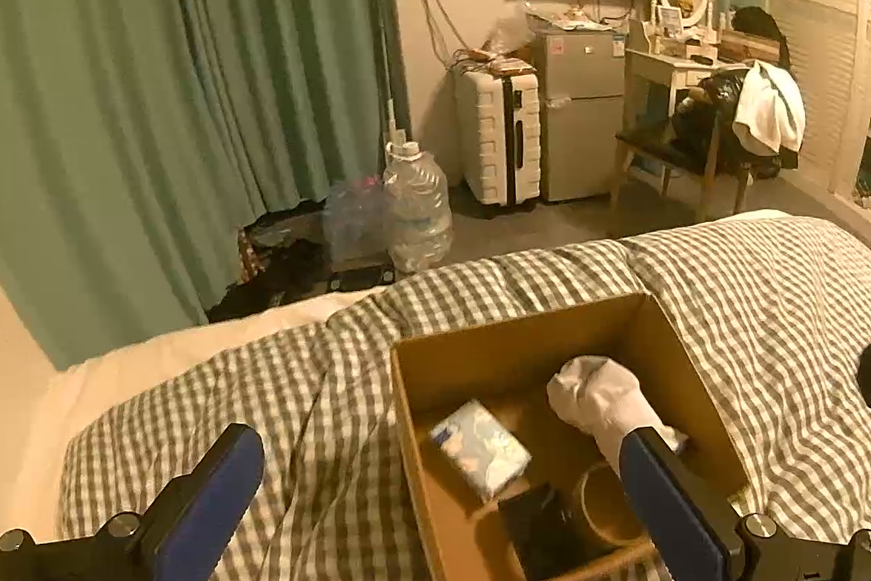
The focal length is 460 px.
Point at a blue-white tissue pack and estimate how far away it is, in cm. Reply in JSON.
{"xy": [481, 448], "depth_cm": 36.1}
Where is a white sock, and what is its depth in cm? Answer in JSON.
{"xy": [596, 392], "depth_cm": 34.1}
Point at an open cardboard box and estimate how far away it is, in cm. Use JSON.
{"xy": [689, 378], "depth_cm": 32.2}
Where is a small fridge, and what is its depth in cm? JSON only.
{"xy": [581, 114], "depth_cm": 181.9}
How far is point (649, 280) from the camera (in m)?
0.528
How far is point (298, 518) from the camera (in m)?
0.355
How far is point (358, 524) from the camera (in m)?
0.340
